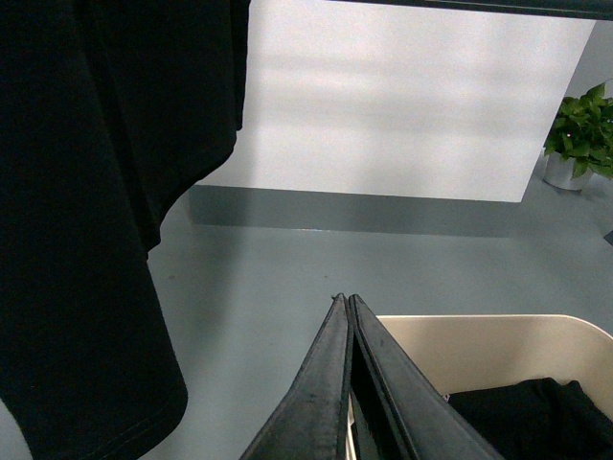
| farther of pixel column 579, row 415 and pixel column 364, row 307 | pixel column 579, row 415 |
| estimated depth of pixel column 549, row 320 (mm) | 477 |
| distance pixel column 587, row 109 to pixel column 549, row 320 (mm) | 1174 |
